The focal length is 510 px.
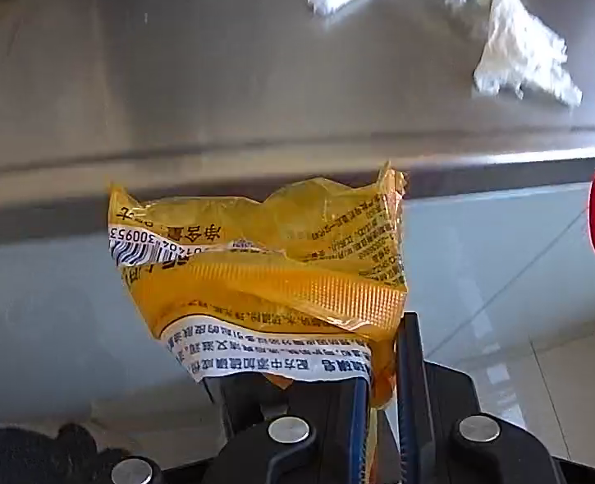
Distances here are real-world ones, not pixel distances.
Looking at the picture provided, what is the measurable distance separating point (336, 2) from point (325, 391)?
28.3cm

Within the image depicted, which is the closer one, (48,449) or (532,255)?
(532,255)

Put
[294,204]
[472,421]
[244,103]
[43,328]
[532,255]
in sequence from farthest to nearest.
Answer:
[532,255] → [43,328] → [244,103] → [294,204] → [472,421]

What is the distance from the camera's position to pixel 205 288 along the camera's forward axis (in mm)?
113

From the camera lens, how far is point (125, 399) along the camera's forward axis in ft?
2.471

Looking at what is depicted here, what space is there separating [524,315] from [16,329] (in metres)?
0.719

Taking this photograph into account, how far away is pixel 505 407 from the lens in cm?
100.6

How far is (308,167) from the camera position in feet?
0.820

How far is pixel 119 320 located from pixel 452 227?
0.984 ft

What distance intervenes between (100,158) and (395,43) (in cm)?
19.4

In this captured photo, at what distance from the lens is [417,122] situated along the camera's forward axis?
0.893 ft

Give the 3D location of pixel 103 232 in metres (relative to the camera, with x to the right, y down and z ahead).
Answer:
(-0.103, -0.003, 0.254)

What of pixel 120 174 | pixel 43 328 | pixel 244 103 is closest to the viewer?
pixel 120 174

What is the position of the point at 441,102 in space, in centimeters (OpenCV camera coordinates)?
(8.4, -8.2, 28.1)

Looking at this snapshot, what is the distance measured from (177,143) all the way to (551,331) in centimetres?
99.9

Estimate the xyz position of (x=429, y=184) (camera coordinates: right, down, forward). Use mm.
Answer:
(73, -32, 273)

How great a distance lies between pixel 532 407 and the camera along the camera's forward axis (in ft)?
3.309

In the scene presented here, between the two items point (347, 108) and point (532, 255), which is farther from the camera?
point (532, 255)

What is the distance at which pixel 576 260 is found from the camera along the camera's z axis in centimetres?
54.8

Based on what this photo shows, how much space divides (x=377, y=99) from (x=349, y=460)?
23.3cm

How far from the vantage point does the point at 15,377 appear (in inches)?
22.50

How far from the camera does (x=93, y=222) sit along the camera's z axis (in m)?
0.245
